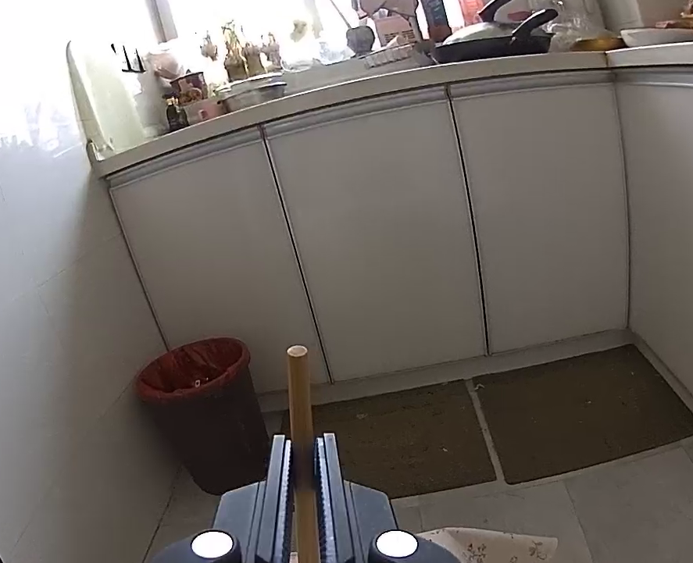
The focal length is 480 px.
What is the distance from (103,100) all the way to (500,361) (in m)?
1.21

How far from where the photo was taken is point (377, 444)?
1077mm

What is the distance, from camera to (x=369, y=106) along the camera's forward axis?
97.3 cm

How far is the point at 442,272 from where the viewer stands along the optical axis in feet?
3.61

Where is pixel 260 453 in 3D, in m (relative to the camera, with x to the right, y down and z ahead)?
(-0.195, 0.393, 1.045)

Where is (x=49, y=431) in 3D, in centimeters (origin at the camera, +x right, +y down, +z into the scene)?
(-51.5, 25.2, 69.3)

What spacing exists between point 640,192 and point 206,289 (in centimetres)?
105.6

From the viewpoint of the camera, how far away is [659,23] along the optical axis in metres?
1.03

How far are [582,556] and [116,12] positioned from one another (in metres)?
1.79

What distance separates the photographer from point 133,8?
133.1 centimetres

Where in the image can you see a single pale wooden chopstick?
(300, 411)

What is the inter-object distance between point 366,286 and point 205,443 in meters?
0.51

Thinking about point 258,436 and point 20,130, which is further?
point 258,436

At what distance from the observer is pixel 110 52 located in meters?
1.12

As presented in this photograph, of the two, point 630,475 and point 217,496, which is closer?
point 630,475

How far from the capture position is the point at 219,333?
1173 mm

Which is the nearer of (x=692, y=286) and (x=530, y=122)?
(x=692, y=286)

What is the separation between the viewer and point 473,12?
137.4 centimetres
